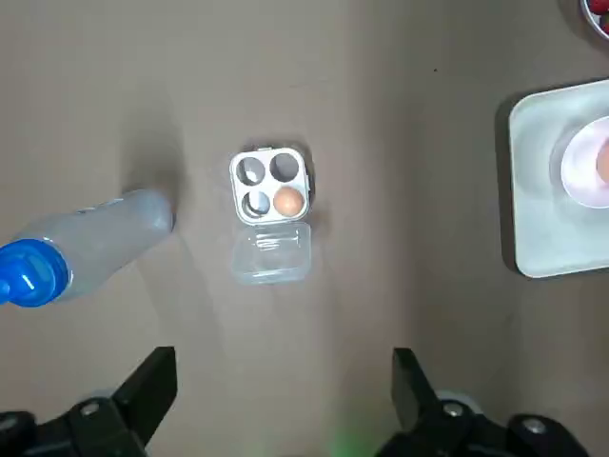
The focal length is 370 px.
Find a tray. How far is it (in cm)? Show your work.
Location: (561, 237)
Edges: (559, 89), (559, 274)
Apparent size = 274 - 89 = 185 px
Actual size ≈ 26.7 cm
Distance = focal length × actual size / apparent size = 370 × 26.7 / 185 = 53.4 cm
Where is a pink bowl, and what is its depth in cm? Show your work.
Location: (584, 186)
Edges: (584, 127), (584, 206)
Apparent size = 206 - 127 = 79 px
Actual size ≈ 10.5 cm
Distance = focal length × actual size / apparent size = 370 × 10.5 / 79 = 49.2 cm
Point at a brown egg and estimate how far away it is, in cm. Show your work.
Location: (288, 202)
Edges: (275, 195), (301, 208)
Apparent size = √((301 - 275)² + (208 - 195)²) = 29 px
Actual size ≈ 3.8 cm
Distance = focal length × actual size / apparent size = 370 × 3.8 / 29 = 48.5 cm
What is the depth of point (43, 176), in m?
0.55
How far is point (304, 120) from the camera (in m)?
0.52
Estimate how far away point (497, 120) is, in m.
0.51
